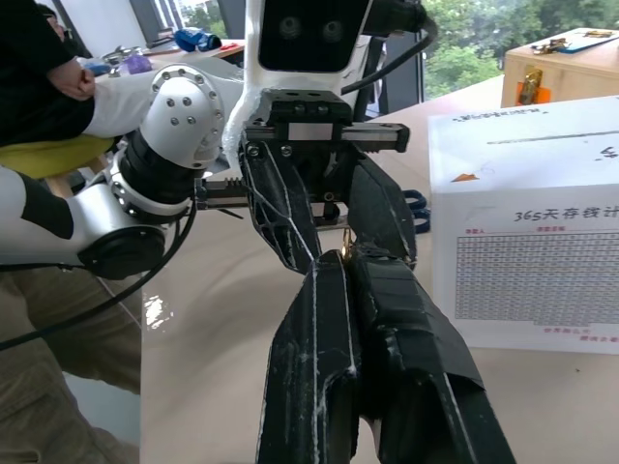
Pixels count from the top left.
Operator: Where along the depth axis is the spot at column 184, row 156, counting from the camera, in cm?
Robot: 26.3 cm
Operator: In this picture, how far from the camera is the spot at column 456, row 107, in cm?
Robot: 65.4 cm
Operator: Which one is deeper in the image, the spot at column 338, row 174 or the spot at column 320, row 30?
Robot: the spot at column 338, row 174
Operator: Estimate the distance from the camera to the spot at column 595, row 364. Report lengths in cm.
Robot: 26.5 cm
